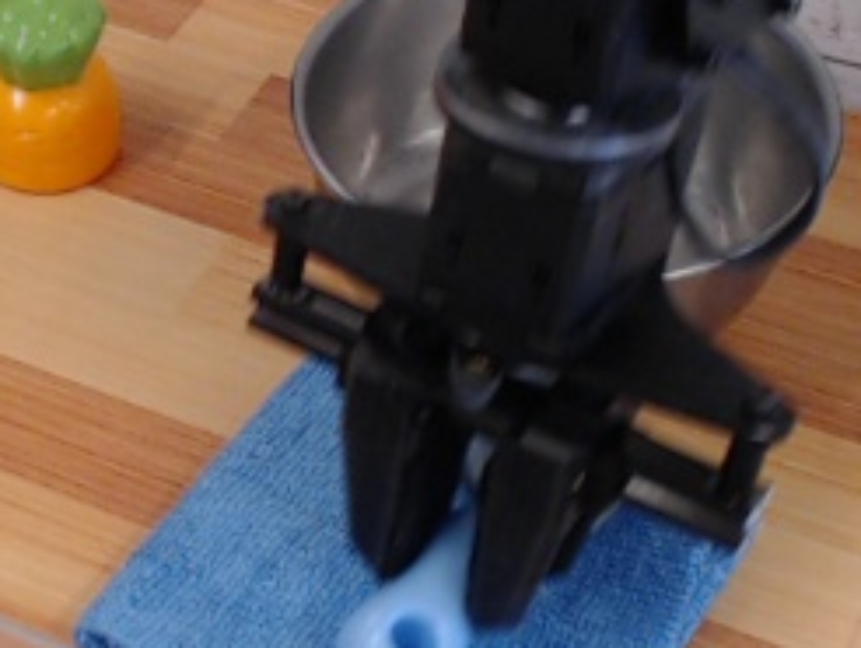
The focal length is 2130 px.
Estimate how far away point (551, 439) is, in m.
0.37
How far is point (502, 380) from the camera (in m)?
0.39
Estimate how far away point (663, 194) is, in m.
0.37
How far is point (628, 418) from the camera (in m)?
0.38
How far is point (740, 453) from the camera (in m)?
0.36
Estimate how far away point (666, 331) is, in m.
0.37
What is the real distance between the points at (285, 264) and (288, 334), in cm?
1.4
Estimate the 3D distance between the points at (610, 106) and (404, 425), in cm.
7.8
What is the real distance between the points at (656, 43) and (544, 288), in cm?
4.6
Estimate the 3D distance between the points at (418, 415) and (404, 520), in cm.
2.7
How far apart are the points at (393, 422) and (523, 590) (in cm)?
3.9
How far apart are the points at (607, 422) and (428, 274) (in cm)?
4.0
